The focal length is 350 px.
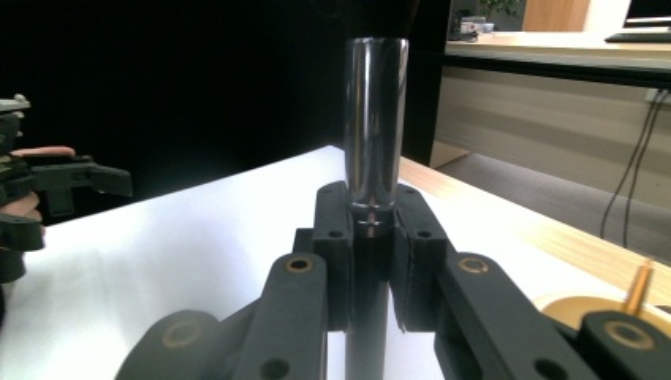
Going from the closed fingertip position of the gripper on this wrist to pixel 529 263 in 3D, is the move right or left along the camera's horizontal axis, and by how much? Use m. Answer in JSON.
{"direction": "right", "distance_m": 0.193}

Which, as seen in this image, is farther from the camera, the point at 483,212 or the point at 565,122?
the point at 565,122

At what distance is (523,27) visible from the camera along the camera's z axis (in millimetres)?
4010

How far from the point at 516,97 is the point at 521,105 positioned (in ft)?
0.13

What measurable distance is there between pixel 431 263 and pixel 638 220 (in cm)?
169.1

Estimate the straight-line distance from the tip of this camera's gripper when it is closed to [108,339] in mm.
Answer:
313

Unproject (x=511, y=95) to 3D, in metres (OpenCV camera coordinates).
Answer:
(0.744, -0.391, 1.437)

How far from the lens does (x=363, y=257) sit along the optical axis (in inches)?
3.07

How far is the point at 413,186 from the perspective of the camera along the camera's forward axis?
22.12 inches

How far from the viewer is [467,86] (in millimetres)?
1594

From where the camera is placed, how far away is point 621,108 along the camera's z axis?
1.14 metres

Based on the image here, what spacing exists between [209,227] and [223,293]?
137mm

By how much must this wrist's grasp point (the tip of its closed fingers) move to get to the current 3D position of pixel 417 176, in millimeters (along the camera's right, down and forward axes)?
(133, -28, 482)

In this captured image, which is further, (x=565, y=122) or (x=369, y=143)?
(x=565, y=122)

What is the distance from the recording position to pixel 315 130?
133.0 centimetres

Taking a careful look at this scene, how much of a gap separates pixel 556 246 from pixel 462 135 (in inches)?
54.77

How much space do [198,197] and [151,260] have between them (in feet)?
0.50

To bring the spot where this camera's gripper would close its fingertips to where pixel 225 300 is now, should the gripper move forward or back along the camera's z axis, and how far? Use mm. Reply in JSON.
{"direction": "forward", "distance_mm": 227}

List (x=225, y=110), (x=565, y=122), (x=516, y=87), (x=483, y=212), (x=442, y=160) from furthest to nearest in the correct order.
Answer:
(x=442, y=160), (x=516, y=87), (x=565, y=122), (x=225, y=110), (x=483, y=212)

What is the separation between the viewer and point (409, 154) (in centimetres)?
151.8

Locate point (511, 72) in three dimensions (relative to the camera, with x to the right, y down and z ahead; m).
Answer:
(0.543, -0.358, 1.048)

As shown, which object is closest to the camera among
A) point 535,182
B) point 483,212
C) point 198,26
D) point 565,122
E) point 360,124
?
point 360,124

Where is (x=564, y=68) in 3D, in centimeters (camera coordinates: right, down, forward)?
(62.4, -32.7, 92.8)

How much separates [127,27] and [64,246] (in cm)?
69.6

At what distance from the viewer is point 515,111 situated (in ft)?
4.74

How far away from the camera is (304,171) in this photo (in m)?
0.59

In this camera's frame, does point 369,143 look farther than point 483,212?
No
